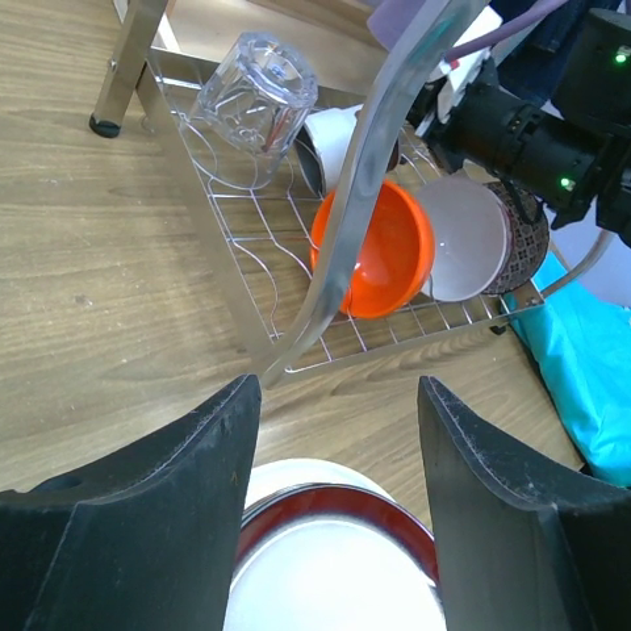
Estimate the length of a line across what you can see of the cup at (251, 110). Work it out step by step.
True size ≈ 7.1 cm
Opposite edges: (205, 84), (295, 136)
Size in the image = √((295 - 205)² + (136 - 84)²) = 104 px
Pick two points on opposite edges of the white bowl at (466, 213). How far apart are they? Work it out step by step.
True size ≈ 11.1 cm
Opposite edges: (460, 172), (468, 297)
Size in the image = √((468 - 460)² + (297 - 172)²) = 125 px
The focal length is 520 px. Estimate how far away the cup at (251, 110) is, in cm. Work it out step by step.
Distance = focal length · true size / size in the image = 520 · 7.1 / 104 = 35.5 cm
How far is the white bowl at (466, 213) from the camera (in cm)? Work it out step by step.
Distance = focal length · true size / size in the image = 520 · 11.1 / 125 = 46.2 cm
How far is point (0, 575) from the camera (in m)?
0.05
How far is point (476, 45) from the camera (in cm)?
32.9
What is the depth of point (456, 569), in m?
0.09
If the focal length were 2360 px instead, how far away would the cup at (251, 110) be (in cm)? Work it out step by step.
Distance = focal length · true size / size in the image = 2360 · 7.1 / 104 = 161.1 cm
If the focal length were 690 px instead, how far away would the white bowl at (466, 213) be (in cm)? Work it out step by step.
Distance = focal length · true size / size in the image = 690 · 11.1 / 125 = 61.3 cm
